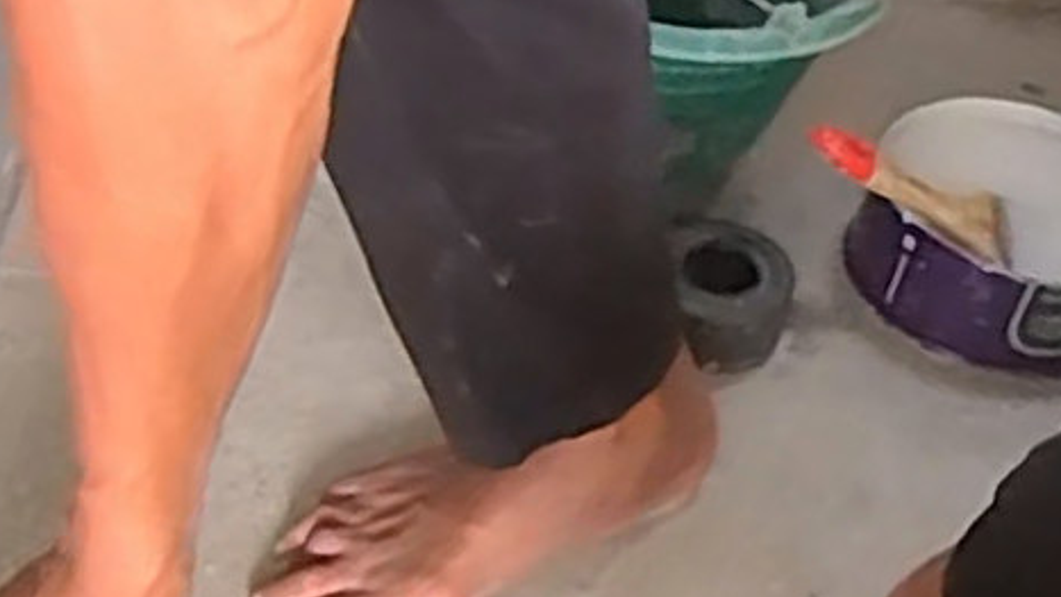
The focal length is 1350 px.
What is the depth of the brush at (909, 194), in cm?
75.4
